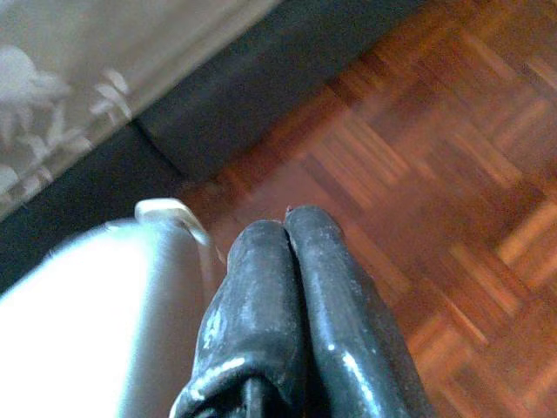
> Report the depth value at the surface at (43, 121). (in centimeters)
28.1 centimeters from the camera.
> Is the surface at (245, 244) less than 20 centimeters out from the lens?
yep
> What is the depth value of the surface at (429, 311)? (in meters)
Approximately 0.572 meters.
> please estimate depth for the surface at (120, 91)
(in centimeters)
Somewhere near 32.0 centimeters.
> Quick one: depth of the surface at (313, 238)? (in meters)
The camera is 0.073 meters from the surface at (313, 238).
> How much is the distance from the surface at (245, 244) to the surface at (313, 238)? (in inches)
Close to 0.6 inches.
